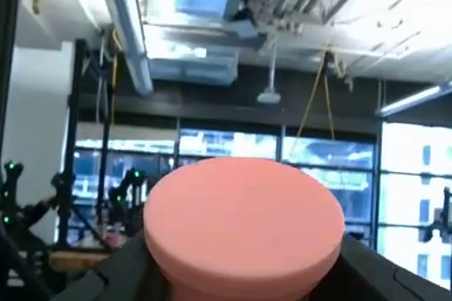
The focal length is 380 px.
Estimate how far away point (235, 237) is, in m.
0.072
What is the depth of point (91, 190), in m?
4.102
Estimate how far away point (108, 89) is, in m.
3.748
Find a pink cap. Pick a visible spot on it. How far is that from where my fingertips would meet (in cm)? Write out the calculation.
Where the fingertips would meet: at (240, 239), depth ≈ 10.9 cm
Pink cap: at (244, 219), depth ≈ 7.6 cm
Ahead = object depth - fingertip depth = 7.6 - 10.9 = -3.3 cm
Right of the fingertips ≈ -0.2 cm
Down from the fingertips ≈ -1.0 cm
Distance = √(ahead² + right² + down²) = √((-3.3)² + (-0.2)² + (-1.0)²) = 3.5 cm
